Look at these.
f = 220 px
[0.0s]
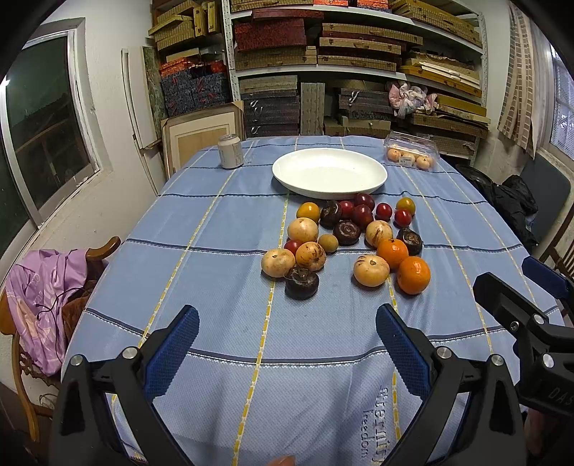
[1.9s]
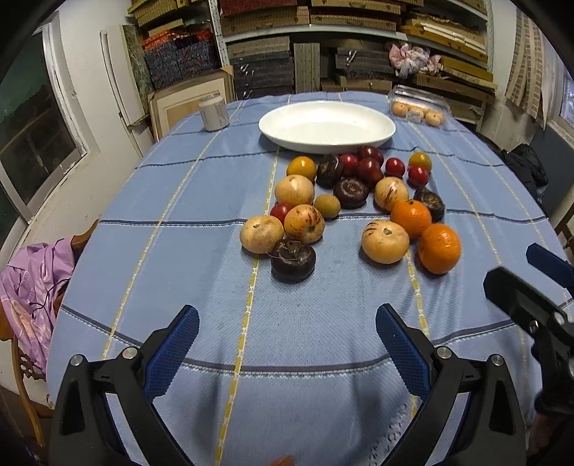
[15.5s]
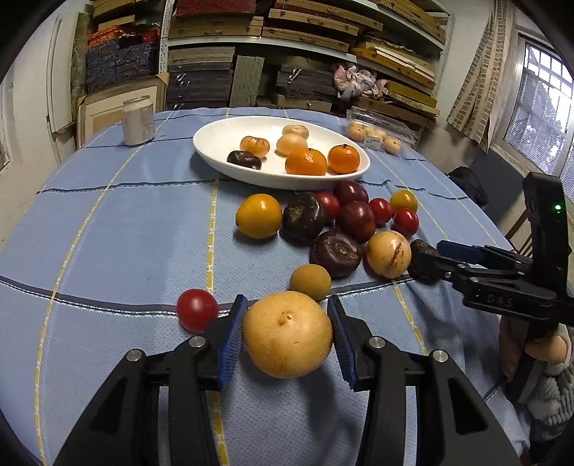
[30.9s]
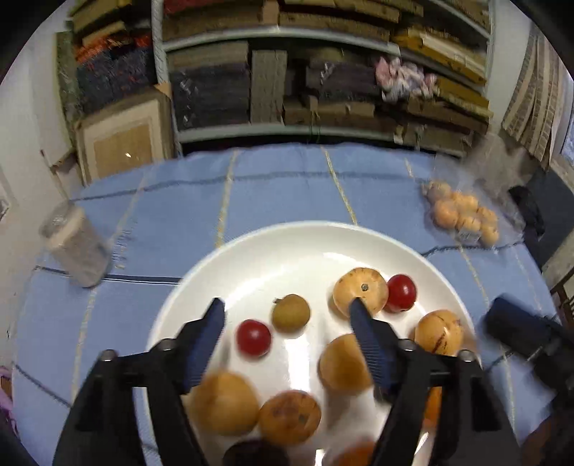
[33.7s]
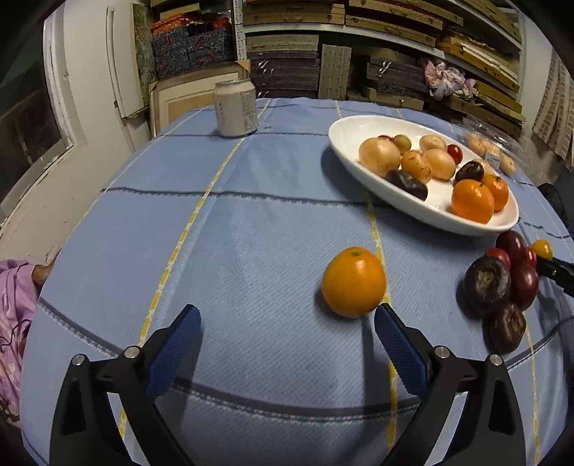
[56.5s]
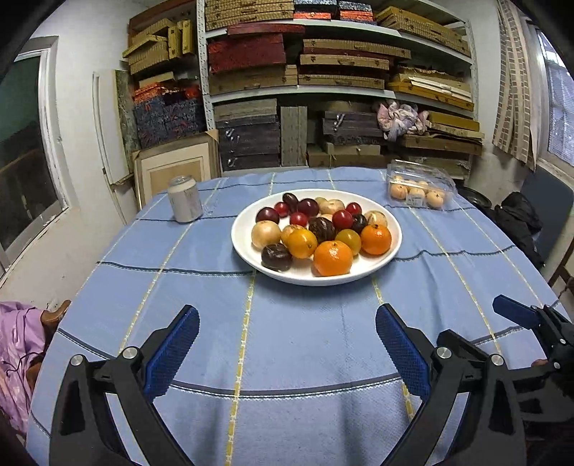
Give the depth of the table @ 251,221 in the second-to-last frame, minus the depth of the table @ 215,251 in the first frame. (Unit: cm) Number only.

-16.1

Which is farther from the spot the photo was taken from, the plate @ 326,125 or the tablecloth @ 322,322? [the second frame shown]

plate

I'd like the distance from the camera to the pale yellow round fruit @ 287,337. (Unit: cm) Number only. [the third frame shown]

8.8

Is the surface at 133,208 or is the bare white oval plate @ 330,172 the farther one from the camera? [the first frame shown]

surface at 133,208

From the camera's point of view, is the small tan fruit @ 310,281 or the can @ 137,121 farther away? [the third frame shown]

can

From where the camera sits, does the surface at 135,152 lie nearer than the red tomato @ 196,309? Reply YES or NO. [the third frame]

NO

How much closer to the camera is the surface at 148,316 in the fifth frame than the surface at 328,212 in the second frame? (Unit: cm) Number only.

11.3

